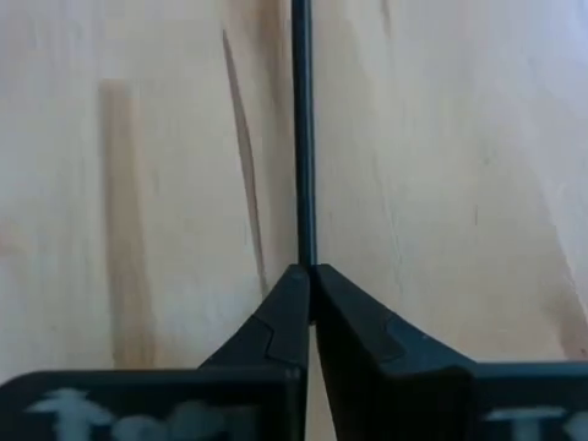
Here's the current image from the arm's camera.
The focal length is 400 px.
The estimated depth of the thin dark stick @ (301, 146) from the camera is 4.8 inches.
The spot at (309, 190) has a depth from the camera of 4.6 inches.
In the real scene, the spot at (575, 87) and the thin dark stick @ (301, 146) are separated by 3.5 inches, point to point.
